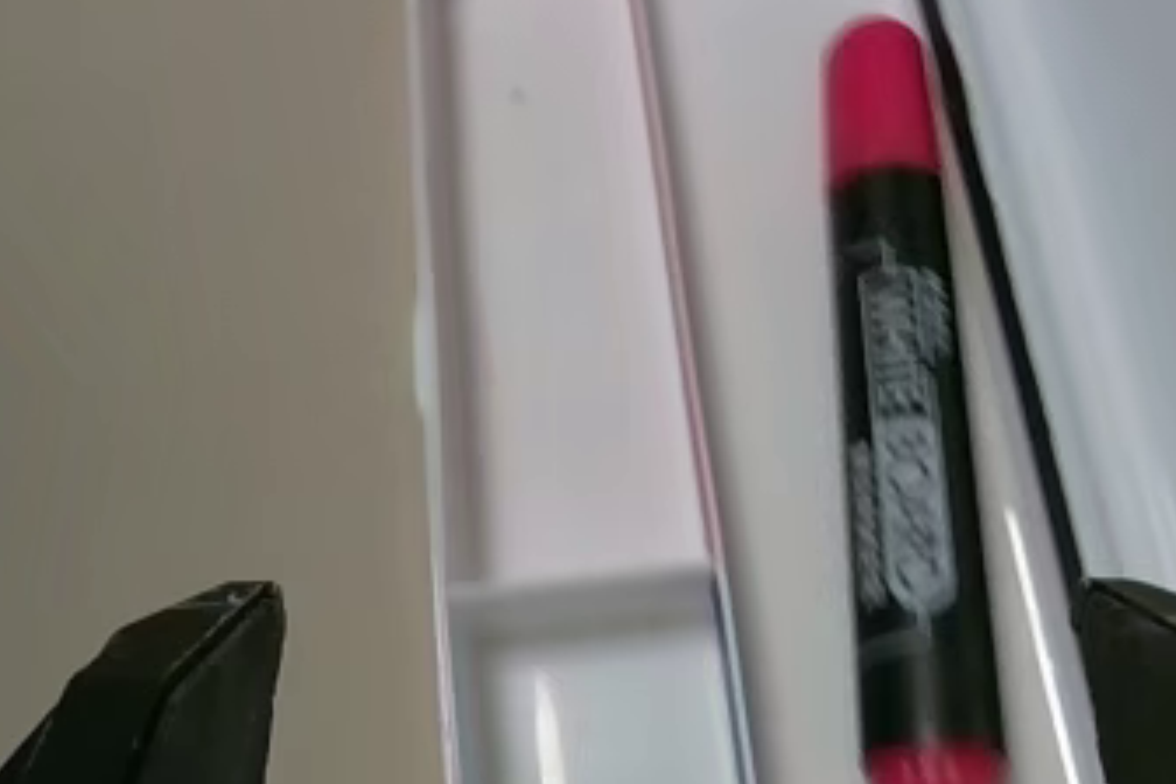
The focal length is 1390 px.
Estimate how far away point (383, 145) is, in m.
0.229
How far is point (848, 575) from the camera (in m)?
0.190
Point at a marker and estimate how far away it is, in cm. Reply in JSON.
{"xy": [929, 712], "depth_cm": 16.8}
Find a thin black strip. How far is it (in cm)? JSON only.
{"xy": [929, 8], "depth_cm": 22.2}
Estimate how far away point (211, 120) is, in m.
0.234
